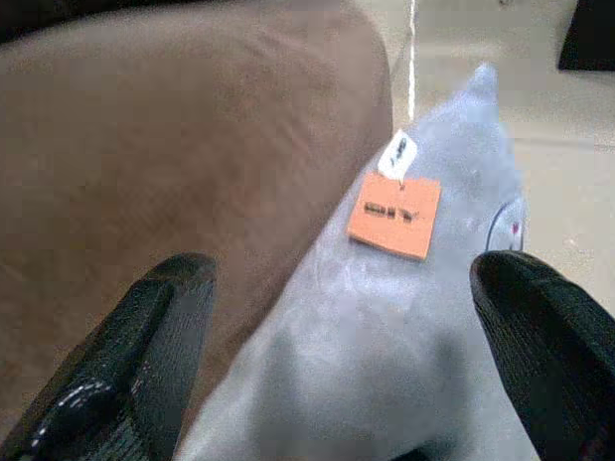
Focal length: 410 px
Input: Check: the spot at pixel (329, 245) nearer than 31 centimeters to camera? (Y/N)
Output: Y.
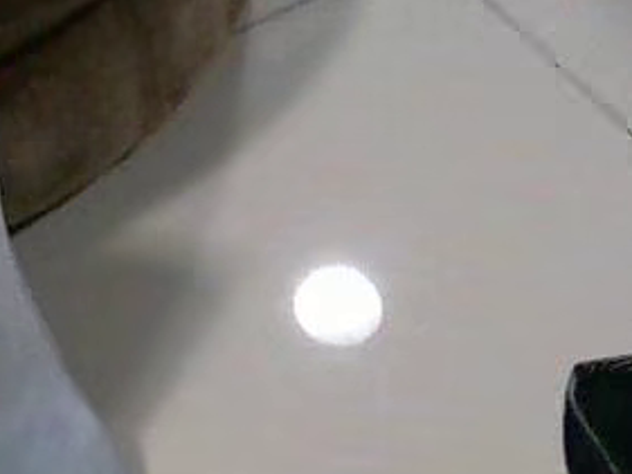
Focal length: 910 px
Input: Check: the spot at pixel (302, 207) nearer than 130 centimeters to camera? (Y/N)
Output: Y.
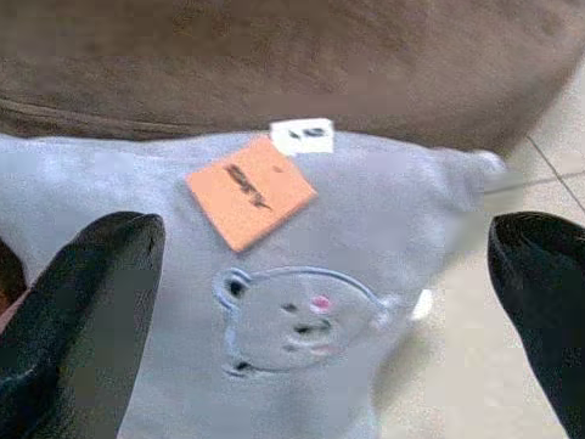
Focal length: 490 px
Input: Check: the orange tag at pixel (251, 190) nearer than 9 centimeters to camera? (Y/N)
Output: N.
